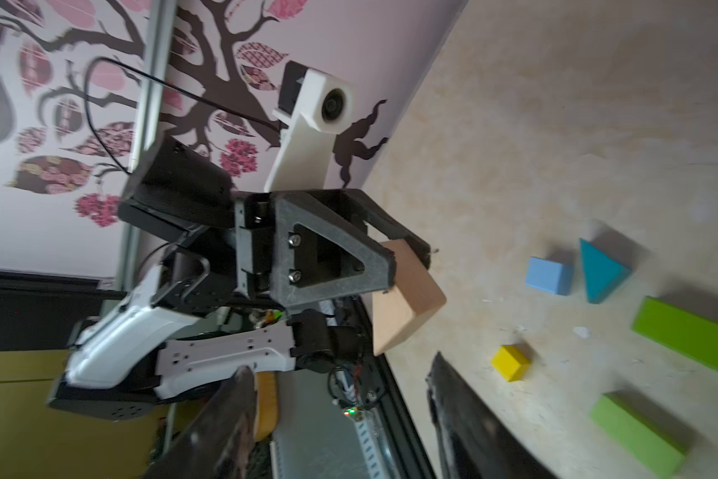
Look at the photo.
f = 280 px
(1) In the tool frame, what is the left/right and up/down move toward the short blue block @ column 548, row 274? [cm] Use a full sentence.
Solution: The in-plane displacement from the gripper axis to the short blue block @ column 548, row 274 amounts to 20.8 centimeters to the right and 8.6 centimeters down.
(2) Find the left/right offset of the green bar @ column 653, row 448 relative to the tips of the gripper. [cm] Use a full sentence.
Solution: The TCP must translate sideways to align with the green bar @ column 653, row 448, by 23.4 centimeters to the right.
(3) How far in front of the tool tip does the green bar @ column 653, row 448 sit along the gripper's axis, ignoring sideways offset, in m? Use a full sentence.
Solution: The fingertips would come level with the green bar @ column 653, row 448 after a forward move of 0.057 meters.
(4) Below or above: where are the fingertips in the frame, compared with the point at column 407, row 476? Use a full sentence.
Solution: The fingertips appear above the point at column 407, row 476 in the frame.
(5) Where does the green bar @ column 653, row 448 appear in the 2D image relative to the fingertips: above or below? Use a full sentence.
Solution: In the 2D image, the green bar @ column 653, row 448 is below the fingertips.
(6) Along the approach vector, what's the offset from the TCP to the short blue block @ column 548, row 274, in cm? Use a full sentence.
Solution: Counting only the direction the gripper points, the short blue block @ column 548, row 274 is ahead of the jaw tips by 17.2 centimeters.
